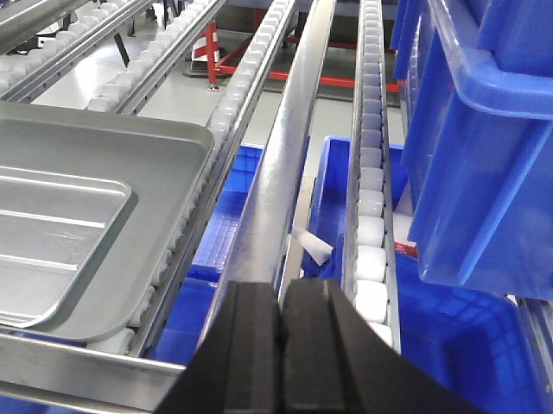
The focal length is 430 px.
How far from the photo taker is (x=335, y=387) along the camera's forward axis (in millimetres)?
73

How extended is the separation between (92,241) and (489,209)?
11.26 inches

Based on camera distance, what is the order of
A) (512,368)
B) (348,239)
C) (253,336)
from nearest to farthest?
(253,336) < (348,239) < (512,368)

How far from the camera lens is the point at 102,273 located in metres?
0.313

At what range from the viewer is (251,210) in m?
0.385

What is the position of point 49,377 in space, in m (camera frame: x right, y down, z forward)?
(-0.146, 0.119, 0.277)

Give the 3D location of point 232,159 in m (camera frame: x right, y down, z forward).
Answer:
(-0.048, -0.037, 0.467)

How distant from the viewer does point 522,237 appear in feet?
0.877

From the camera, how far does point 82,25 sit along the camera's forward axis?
684 mm

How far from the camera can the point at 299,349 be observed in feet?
0.273

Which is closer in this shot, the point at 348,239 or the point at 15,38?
the point at 348,239

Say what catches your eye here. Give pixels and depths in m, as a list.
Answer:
- rails (371, 264): 0.337 m
- outer lanes (371, 231): 0.358 m

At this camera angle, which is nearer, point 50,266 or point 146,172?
point 50,266

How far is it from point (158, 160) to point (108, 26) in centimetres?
42.4

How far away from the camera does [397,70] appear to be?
2.093 ft

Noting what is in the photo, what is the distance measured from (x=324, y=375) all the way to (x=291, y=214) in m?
0.317

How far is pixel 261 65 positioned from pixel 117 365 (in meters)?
0.453

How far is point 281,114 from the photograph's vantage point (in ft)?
1.716
